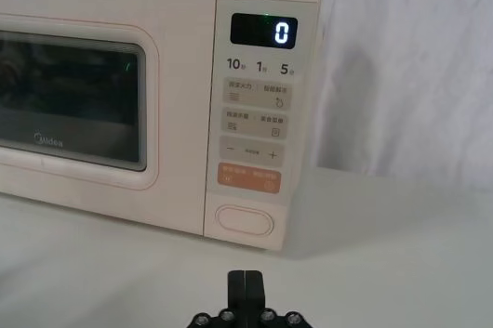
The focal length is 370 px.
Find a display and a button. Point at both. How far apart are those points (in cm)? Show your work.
Display: pixel (262, 31), depth: about 29.0 cm
Button: pixel (246, 218), depth: about 35.6 cm
Gap across the image: about 16.1 cm
Depth gap = 35.6 - 29.0 = 6.6 cm
Straight-line distance = sqrt(gap across the image^2 + depth gap^2) = sqrt(16.1^2 + 6.6^2) = 17.4 cm
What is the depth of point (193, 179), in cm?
35.5
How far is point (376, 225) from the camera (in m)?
0.448
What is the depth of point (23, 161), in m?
0.400
